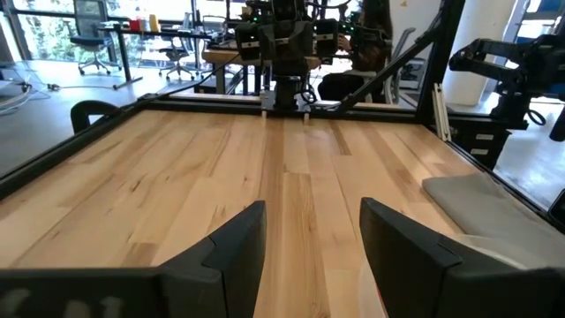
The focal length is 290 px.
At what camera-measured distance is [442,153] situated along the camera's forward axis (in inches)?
24.01

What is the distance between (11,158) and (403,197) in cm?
284.6

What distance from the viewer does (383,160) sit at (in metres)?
0.556

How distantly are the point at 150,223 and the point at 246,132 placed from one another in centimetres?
33.6

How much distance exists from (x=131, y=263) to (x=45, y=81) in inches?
194.12

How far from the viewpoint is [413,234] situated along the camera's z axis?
7.4 centimetres

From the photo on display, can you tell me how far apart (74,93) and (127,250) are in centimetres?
449.3

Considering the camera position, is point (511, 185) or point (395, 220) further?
point (511, 185)

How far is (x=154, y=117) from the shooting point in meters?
0.694

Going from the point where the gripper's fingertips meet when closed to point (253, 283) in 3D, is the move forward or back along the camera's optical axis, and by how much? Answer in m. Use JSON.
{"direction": "back", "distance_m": 0.027}

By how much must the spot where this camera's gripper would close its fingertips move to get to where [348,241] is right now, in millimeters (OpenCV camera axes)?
(65, 76, 232)

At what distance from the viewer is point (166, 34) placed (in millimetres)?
3899

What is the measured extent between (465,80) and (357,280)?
4.211m

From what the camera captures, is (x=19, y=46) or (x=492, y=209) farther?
(x=19, y=46)

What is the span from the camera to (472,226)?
36.3 centimetres

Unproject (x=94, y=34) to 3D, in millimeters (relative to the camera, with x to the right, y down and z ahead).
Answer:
(-2895, -1917, 4271)

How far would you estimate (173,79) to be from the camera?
4.366 m

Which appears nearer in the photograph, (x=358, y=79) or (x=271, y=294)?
(x=271, y=294)

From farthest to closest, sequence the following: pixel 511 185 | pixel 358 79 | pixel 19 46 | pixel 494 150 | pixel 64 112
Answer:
pixel 19 46, pixel 64 112, pixel 358 79, pixel 494 150, pixel 511 185

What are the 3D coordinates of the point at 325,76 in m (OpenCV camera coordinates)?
(0.317, -0.681, 2.279)

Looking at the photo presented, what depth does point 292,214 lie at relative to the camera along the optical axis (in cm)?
38.3

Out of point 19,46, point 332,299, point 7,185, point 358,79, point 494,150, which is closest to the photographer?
point 332,299

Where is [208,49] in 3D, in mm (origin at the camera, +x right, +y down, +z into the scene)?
(-552, -804, 2045)

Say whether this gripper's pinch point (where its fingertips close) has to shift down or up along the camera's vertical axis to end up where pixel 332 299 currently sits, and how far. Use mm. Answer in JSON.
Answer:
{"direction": "down", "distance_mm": 110}

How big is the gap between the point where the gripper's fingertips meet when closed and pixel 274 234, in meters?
0.246

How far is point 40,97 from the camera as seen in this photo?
11.601 feet

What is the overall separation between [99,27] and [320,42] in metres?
4.816
